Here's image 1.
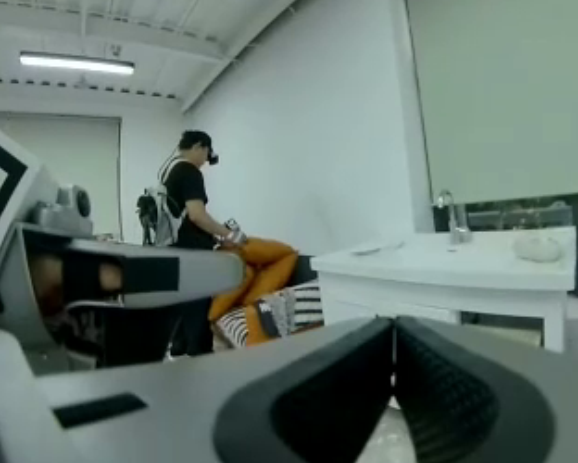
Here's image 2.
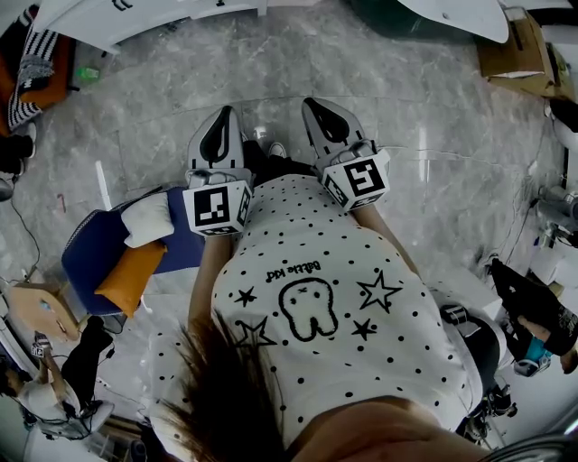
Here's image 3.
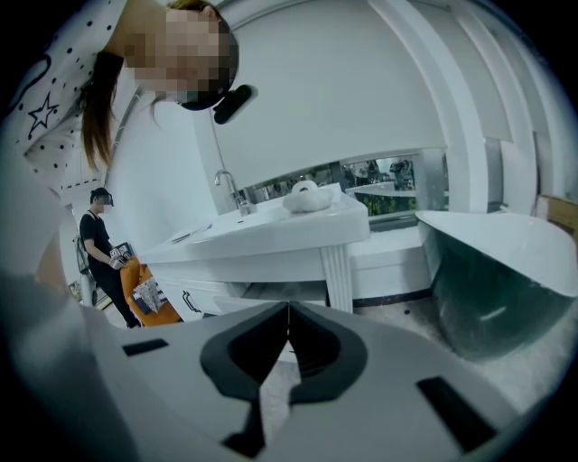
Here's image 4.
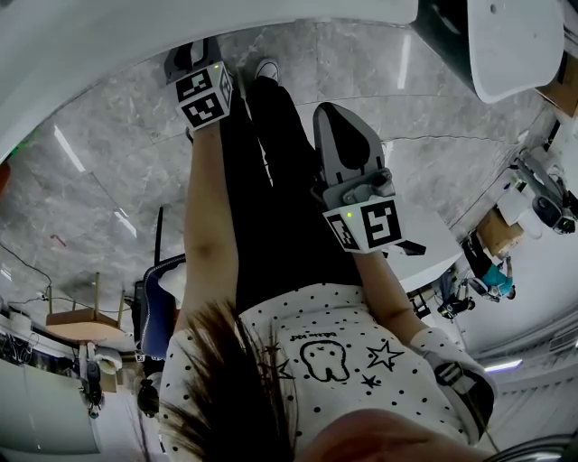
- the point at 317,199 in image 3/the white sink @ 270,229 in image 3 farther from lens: the point at 317,199 in image 3
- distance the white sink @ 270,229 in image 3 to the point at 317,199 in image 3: 0.20m
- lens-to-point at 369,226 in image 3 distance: 0.91m
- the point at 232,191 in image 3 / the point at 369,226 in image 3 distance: 1.05m
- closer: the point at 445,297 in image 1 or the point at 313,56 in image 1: the point at 445,297 in image 1
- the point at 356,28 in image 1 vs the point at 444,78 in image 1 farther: the point at 356,28 in image 1
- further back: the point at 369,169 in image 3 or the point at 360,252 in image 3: the point at 369,169 in image 3
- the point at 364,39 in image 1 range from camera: 1.39m
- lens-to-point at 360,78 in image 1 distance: 1.46m
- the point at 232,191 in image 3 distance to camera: 0.97m
